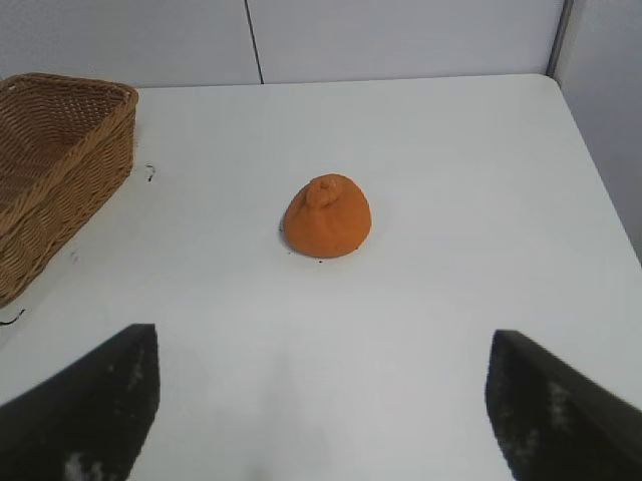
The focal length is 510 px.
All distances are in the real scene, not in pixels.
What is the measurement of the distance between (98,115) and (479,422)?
1.611 ft

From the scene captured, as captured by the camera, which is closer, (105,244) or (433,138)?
(105,244)

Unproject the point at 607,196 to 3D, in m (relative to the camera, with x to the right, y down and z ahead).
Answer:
(0.282, -0.033, 0.518)

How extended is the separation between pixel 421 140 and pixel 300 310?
0.270 m

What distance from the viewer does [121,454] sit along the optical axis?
0.333 ft

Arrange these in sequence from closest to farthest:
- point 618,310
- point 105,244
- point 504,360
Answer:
point 504,360
point 618,310
point 105,244

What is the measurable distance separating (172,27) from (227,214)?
0.938ft

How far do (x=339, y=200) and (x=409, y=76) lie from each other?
1.005 feet

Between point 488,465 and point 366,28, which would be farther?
point 366,28

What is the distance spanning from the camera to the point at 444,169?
22.06 inches

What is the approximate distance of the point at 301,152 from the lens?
597 millimetres

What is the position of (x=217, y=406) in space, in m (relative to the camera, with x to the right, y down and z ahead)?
(-0.079, 0.131, 0.383)

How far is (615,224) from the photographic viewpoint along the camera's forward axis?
48.9 cm

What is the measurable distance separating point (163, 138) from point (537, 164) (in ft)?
1.426

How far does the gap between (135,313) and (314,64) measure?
0.405 metres

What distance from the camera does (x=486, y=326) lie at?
1.373ft

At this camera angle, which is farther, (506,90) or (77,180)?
(506,90)

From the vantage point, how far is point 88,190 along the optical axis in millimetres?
510

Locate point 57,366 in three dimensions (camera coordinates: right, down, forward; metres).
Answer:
(-0.213, 0.110, 0.416)

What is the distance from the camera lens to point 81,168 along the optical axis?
1.594ft

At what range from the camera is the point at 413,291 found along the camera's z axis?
0.447 meters

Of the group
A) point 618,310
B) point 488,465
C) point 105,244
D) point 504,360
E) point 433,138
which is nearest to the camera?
point 504,360

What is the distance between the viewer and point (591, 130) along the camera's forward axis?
664 mm
